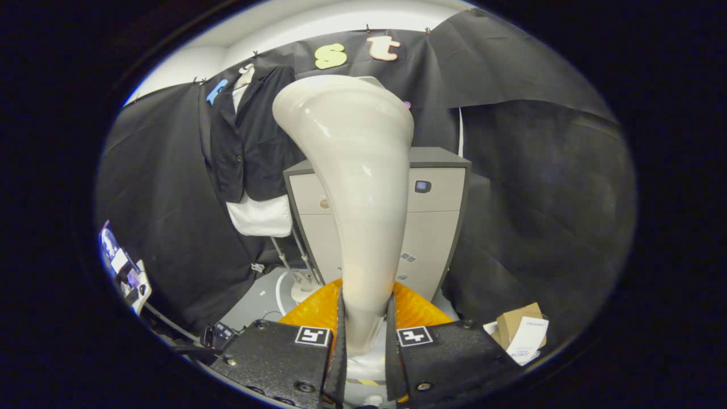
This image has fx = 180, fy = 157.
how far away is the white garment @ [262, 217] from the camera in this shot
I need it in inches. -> Around 23.6 inches.
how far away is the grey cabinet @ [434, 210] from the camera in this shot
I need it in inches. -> Around 19.1 inches.
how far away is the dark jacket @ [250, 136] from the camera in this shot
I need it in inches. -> Around 19.8 inches.
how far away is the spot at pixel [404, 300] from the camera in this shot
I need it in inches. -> Around 4.0 inches.
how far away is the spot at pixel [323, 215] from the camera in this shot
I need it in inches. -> Around 20.2 inches.
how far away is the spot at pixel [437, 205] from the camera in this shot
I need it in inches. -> Around 18.7 inches.
